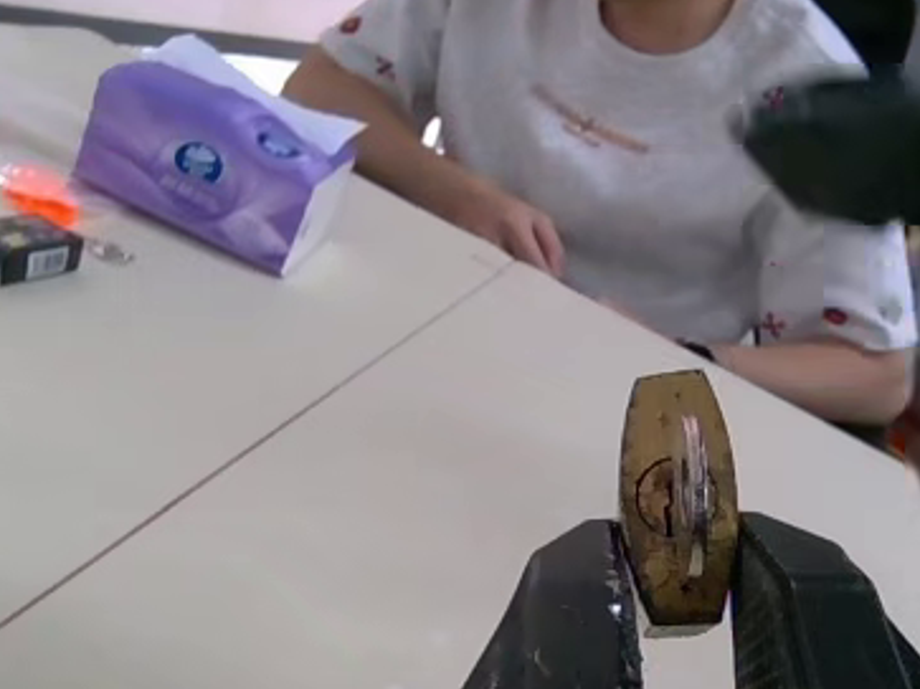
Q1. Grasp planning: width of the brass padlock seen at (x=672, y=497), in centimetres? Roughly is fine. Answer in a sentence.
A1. The real width of the brass padlock seen at (x=672, y=497) is roughly 1 centimetre.

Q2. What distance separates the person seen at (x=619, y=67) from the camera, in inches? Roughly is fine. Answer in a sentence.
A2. The person seen at (x=619, y=67) lies at roughly 35 inches from the camera.

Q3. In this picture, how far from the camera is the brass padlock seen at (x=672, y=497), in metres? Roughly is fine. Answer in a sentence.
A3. Seen from the camera, the brass padlock seen at (x=672, y=497) lies at a depth of 0.10 metres.

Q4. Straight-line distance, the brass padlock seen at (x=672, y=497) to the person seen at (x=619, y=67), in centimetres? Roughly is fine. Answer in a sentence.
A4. The real-world distance between the brass padlock seen at (x=672, y=497) and the person seen at (x=619, y=67) is approximately 89 centimetres.

